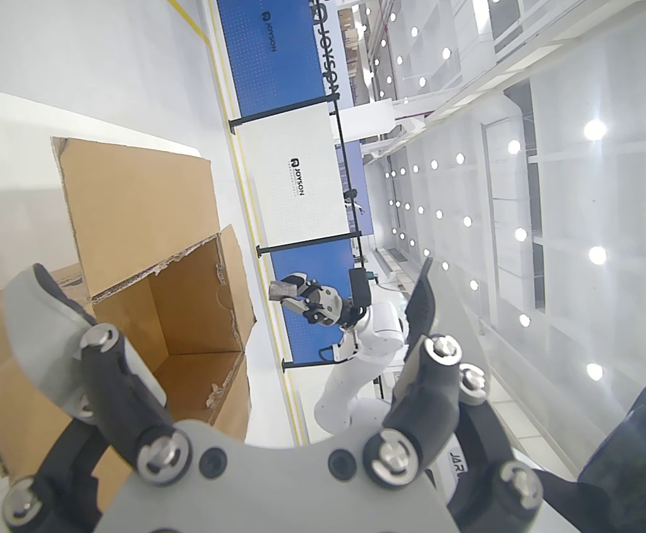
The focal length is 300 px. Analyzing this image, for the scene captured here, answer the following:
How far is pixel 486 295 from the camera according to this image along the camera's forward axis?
6.316m

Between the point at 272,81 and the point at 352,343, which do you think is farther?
the point at 272,81

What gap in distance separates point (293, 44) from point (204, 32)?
0.871 metres

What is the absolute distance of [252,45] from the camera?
2800 mm

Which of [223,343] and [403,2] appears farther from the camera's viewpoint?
[403,2]

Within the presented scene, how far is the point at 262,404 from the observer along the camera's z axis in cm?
295.5

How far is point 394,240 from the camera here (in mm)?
7845

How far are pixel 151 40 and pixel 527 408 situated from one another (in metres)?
7.082

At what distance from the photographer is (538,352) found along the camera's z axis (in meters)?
5.372

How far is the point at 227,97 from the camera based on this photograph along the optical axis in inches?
115.83

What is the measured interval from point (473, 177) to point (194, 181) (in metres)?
6.679

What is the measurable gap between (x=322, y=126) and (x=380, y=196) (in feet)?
15.618

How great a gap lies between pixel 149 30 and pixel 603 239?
5316 mm

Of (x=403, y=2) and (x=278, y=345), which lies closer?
(x=278, y=345)

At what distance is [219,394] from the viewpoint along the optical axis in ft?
1.447

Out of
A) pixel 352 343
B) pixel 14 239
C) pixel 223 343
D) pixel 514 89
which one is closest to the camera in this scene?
pixel 14 239

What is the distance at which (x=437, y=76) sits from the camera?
586.2 cm

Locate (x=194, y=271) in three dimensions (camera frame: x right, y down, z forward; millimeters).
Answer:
(-224, 10, 506)

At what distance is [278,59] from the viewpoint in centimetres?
283.5

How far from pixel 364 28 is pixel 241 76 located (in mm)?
5513

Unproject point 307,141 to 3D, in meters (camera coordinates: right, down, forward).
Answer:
(-0.151, -1.289, 3.060)

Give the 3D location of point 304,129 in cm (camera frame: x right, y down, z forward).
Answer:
(-18.7, -140.6, 303.0)

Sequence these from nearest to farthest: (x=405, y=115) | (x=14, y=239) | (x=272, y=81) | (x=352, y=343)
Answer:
(x=14, y=239) → (x=352, y=343) → (x=272, y=81) → (x=405, y=115)
